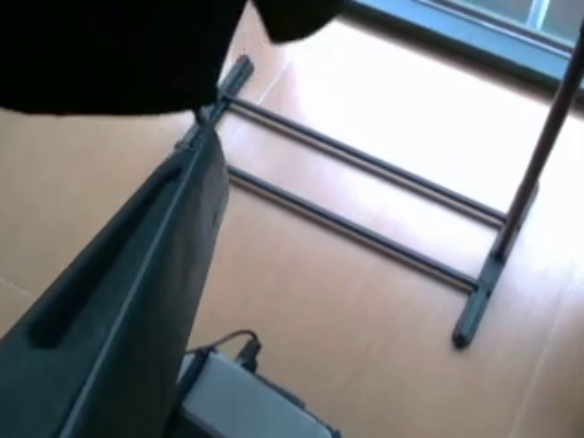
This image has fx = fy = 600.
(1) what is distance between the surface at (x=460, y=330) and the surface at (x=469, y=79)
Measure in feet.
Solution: 1.9 feet
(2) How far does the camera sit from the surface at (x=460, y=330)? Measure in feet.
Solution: 3.6 feet
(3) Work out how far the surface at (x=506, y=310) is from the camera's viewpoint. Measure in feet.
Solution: 3.7 feet
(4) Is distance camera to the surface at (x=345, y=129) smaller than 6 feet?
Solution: yes
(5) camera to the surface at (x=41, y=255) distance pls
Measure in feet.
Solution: 4.3 feet
